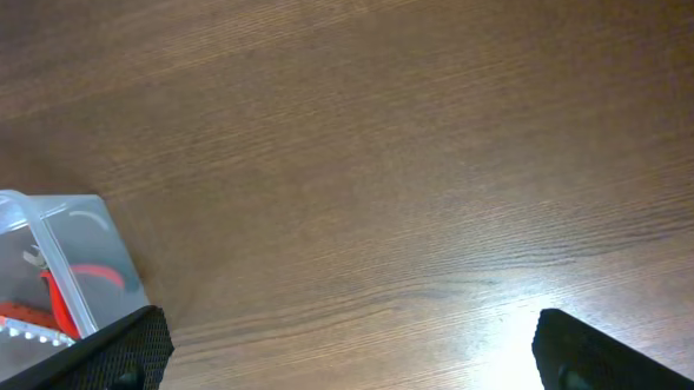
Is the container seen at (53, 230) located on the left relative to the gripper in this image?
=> Yes
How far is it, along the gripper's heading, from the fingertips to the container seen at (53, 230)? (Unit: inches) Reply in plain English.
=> Along the gripper's pointing direction, the container seen at (53, 230) lies ahead of the fingertips by 6.4 in.
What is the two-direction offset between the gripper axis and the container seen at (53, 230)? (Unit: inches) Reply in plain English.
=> Aligning the claw with the container seen at (53, 230) in gripper coordinates takes 8.5 in left and 2.9 in down.
